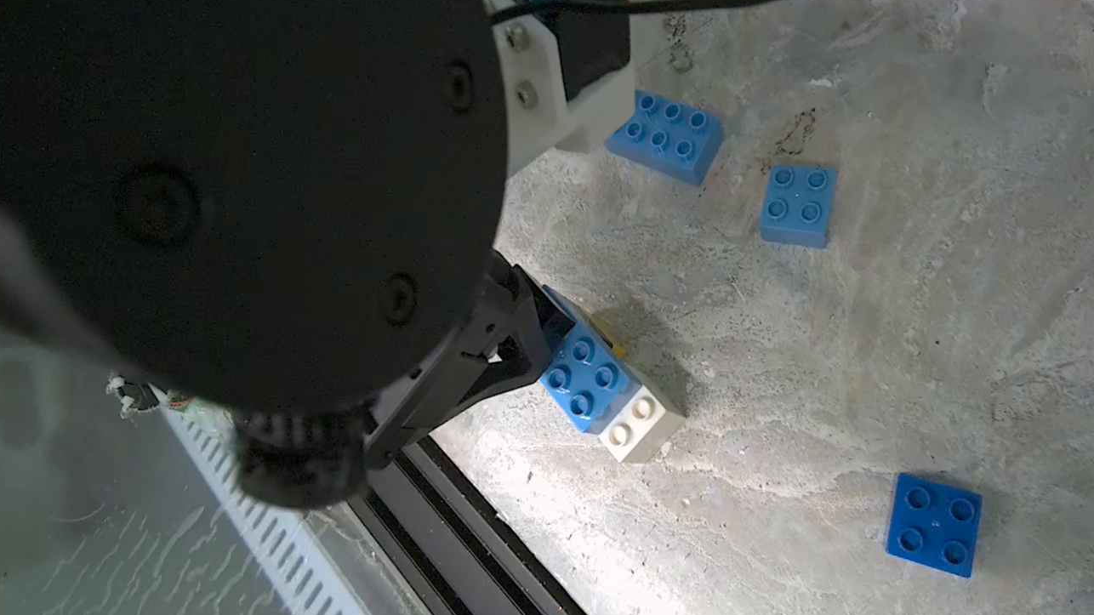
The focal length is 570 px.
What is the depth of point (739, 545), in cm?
27.5
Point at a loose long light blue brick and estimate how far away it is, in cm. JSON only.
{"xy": [665, 137], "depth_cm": 30.2}
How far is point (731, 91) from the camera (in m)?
0.314
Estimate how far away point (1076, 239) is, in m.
0.252
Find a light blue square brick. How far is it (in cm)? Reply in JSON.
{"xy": [801, 205], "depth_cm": 27.4}
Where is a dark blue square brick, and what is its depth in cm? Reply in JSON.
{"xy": [933, 525], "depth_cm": 23.5}
